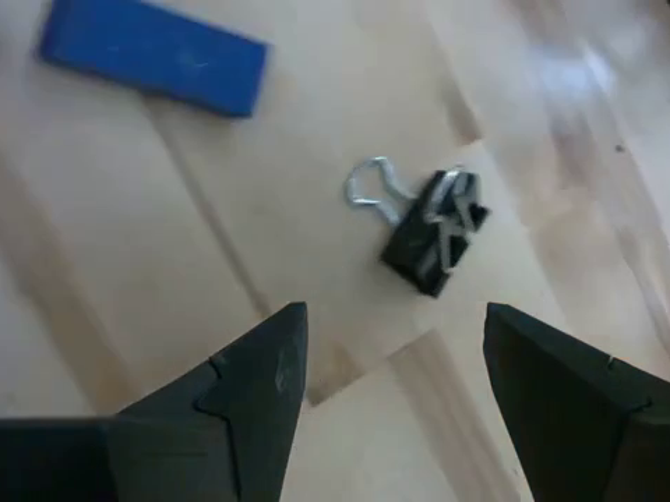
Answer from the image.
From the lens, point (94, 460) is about 1.5 inches away.
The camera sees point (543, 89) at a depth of 5.9 inches.
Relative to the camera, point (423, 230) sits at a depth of 5.1 inches.
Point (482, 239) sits 5.6 inches from the camera.
